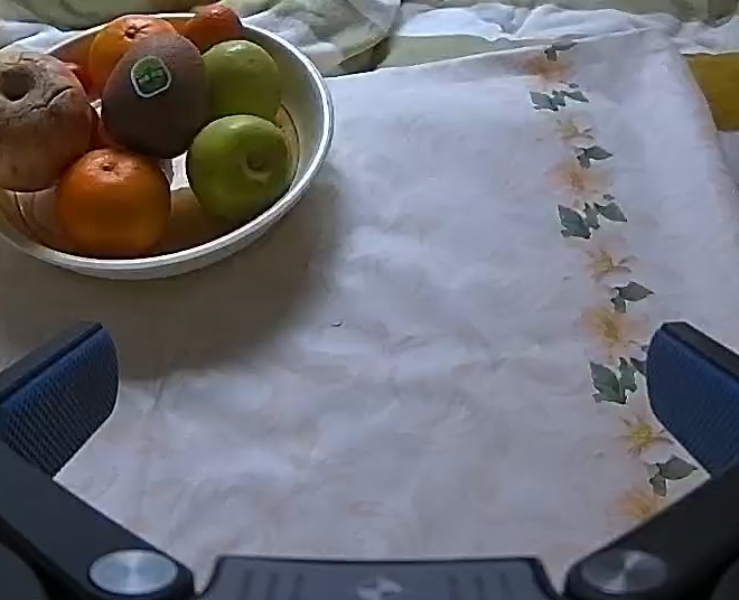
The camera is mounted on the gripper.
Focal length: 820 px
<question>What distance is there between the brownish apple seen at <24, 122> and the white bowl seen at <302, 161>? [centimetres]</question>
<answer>That's roughly 14 cm.</answer>
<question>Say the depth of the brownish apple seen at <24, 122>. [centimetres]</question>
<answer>Looks like 36 cm.</answer>
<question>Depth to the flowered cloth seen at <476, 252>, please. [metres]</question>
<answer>0.42 m.</answer>
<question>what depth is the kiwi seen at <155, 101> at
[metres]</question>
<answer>0.39 m from the camera.</answer>
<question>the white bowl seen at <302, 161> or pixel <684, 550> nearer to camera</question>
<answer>That would be pixel <684, 550>.</answer>
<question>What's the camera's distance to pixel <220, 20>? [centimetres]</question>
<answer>About 45 cm from the camera.</answer>
